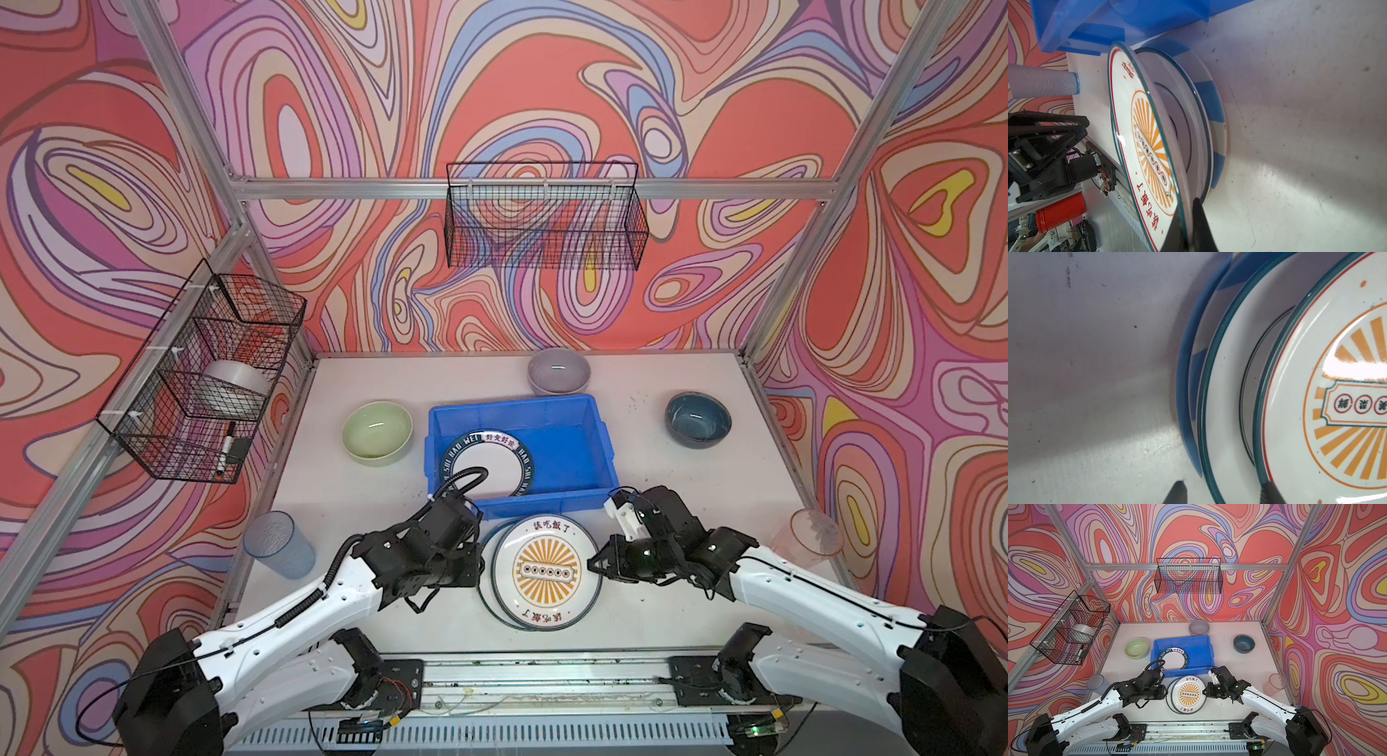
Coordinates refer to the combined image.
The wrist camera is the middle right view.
Along the gripper's axis, how far is the blue-white striped plate at pixel [1187, 370] ahead of the jaws? about 2.5in
Along the gripper's axis, how far is the green-rimmed plate at pixel [1228, 386] ahead of the jaws? about 2.3in
Does the direction the gripper faces take it within 0.4in of the blue-white striped plate at pixel [1187, 370]? no
How far must the end effector travel sideways and vertically to aim directly at the green-rimmed plate at pixel [1228, 386]? 0.2in to the right, 0.5in up
